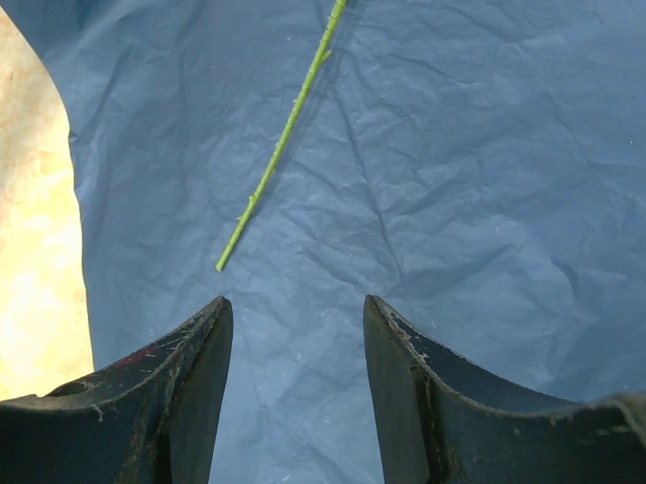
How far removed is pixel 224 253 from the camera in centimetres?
33.8

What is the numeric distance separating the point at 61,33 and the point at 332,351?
392mm

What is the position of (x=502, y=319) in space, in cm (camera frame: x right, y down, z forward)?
(10.4, 4.5, 25.7)

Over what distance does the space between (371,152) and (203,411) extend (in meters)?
0.24

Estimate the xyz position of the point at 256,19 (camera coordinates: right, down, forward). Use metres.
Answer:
(-0.057, -0.190, 0.369)

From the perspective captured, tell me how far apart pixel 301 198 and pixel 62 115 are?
0.939ft

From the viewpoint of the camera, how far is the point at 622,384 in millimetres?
227

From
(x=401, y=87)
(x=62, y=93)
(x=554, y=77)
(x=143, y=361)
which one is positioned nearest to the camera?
(x=143, y=361)

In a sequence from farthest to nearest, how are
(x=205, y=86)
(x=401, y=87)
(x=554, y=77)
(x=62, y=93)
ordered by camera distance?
(x=62, y=93) → (x=205, y=86) → (x=401, y=87) → (x=554, y=77)

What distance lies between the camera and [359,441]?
27.6 cm

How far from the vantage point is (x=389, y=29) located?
1.073 feet

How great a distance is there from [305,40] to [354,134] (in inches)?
3.77

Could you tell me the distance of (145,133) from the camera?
387mm

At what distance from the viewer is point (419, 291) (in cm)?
28.1

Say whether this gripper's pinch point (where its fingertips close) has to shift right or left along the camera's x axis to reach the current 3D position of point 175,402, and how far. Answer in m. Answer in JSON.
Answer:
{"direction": "left", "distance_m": 0.019}

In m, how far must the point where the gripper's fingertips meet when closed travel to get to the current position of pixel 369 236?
0.16

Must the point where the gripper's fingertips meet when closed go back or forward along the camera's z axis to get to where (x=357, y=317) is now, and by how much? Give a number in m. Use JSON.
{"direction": "forward", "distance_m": 0.145}

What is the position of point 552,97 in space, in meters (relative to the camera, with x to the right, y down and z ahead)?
(0.145, -0.092, 0.280)

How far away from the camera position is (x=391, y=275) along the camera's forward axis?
291 mm

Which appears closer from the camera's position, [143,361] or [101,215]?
[143,361]

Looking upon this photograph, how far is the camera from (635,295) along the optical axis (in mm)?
237

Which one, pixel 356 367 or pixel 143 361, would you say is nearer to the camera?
pixel 143 361

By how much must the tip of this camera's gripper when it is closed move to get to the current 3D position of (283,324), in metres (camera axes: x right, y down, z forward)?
(-0.020, 0.038, 0.164)

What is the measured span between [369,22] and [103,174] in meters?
0.27

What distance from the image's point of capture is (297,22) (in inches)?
13.98

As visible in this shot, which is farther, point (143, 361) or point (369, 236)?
point (369, 236)

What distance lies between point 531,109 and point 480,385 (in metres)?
0.26
